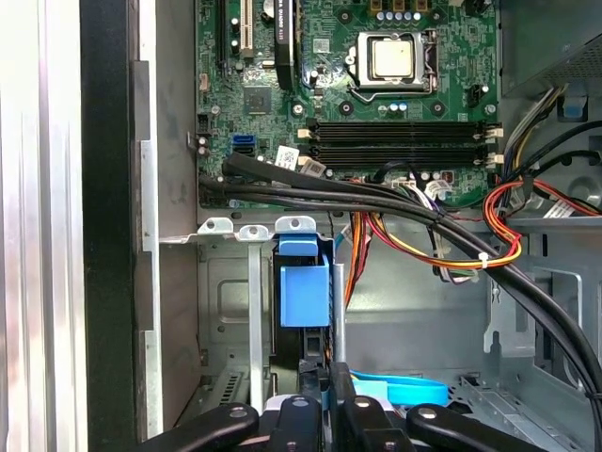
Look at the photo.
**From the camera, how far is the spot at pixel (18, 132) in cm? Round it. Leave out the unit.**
31

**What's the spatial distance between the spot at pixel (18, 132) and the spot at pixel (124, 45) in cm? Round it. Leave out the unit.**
24

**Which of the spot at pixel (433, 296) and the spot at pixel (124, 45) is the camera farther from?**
spot at pixel (433, 296)

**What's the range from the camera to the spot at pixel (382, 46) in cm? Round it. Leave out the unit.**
30

